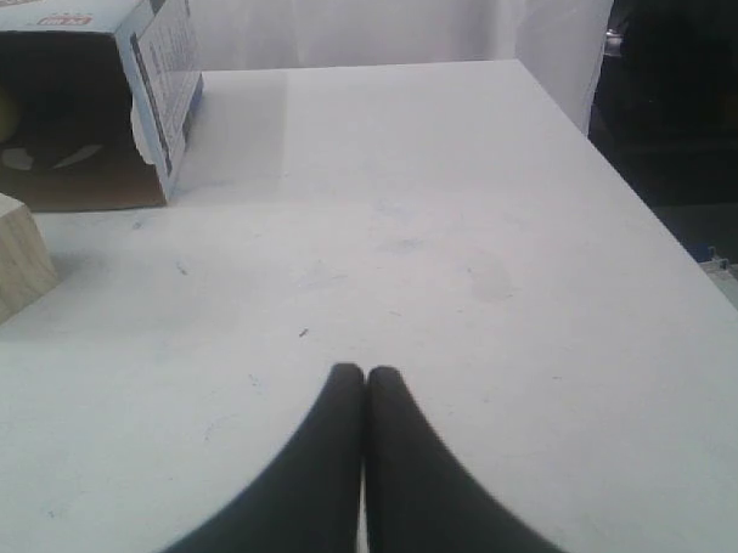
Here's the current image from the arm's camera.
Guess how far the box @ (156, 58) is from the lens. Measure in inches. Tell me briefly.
The estimated depth of the box @ (156, 58) from the camera is 18.2 in.

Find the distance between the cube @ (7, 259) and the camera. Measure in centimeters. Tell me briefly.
The depth of the cube @ (7, 259) is 36.4 cm.

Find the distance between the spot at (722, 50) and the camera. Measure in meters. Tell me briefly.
The spot at (722, 50) is at a depth of 1.272 m.

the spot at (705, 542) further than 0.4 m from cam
no

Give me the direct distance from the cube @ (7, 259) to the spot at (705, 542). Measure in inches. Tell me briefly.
Straight-line distance, the cube @ (7, 259) to the spot at (705, 542): 15.5 in.

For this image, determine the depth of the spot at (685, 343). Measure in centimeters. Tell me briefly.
In this image, the depth of the spot at (685, 343) is roughly 35.8 cm.

